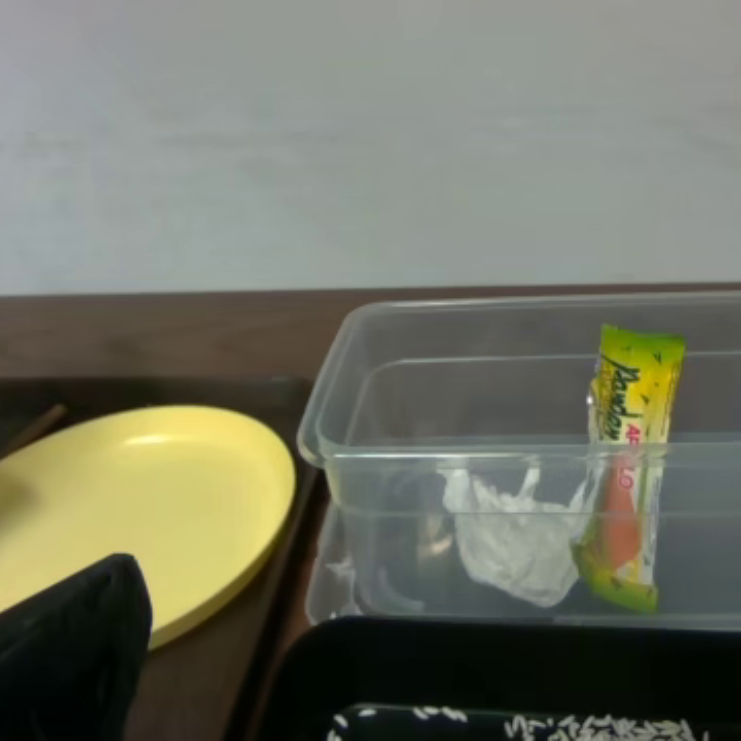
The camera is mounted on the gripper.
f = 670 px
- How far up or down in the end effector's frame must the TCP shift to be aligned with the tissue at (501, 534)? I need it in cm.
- down: 9.7 centimetres
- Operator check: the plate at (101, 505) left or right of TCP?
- left
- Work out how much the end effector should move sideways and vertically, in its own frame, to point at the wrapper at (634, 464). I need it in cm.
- right: 6.0 centimetres, then down: 5.9 centimetres
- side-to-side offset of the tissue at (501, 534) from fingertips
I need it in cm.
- right: 1.4 centimetres
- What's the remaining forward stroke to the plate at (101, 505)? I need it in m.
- approximately 0.229 metres
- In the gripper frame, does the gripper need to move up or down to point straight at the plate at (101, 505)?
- down
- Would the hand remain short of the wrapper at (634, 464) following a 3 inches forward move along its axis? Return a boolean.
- true
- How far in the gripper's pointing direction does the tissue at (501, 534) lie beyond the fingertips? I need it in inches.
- approximately 5.5 inches
